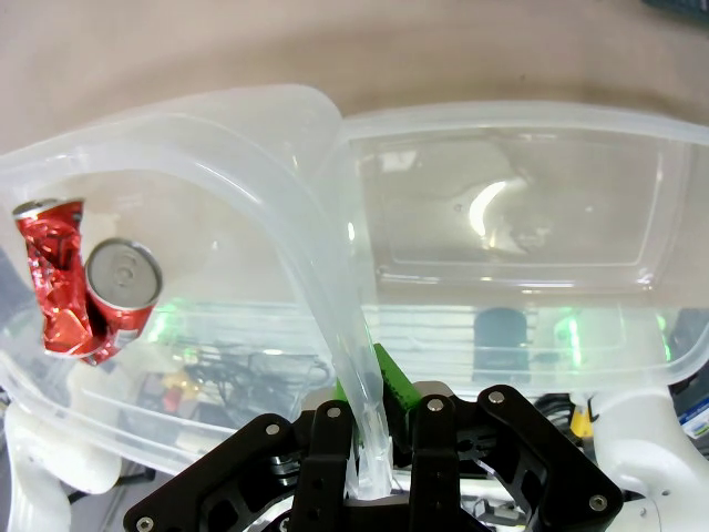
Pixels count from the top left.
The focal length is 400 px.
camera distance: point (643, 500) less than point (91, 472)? Yep.
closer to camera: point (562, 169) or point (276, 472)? point (276, 472)
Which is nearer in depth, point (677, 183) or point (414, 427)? point (414, 427)
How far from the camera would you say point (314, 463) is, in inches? 3.6
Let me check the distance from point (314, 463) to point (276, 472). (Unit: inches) 0.7
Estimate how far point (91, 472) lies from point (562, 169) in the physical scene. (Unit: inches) 27.4
